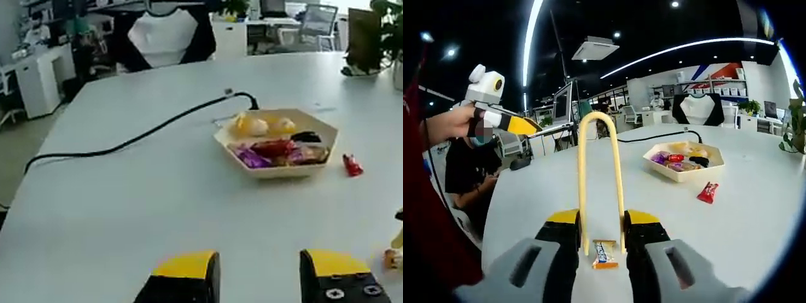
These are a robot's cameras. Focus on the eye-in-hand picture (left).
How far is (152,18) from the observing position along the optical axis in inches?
41.08

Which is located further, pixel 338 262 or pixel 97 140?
pixel 97 140

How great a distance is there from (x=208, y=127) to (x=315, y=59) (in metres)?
0.73

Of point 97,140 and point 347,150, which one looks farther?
point 97,140

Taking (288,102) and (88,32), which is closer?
(288,102)

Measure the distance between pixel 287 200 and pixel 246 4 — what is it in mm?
3126

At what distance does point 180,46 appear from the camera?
1.07 m

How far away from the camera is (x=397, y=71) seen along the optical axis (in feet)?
2.02

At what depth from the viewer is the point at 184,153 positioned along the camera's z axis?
0.46 m

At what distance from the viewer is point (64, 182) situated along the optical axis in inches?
16.79

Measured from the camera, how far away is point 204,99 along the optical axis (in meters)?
0.67

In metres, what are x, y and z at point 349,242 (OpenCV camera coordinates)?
(0.170, 0.113, 0.253)

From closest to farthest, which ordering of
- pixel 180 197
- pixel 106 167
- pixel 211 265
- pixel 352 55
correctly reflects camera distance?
1. pixel 211 265
2. pixel 180 197
3. pixel 106 167
4. pixel 352 55

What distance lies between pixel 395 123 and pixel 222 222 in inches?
18.48

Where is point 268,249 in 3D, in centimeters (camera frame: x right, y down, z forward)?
(7.3, 11.4, 27.1)

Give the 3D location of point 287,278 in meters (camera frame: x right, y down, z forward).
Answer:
(0.084, 0.136, 0.235)

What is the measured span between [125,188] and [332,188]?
0.32 meters

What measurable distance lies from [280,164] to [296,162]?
24mm

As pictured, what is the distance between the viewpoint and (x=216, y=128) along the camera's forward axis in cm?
52.8

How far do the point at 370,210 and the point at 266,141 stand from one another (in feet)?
0.67

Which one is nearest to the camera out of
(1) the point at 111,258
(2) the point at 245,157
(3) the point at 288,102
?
(1) the point at 111,258

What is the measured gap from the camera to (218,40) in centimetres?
261.5

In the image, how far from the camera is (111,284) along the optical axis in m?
0.26
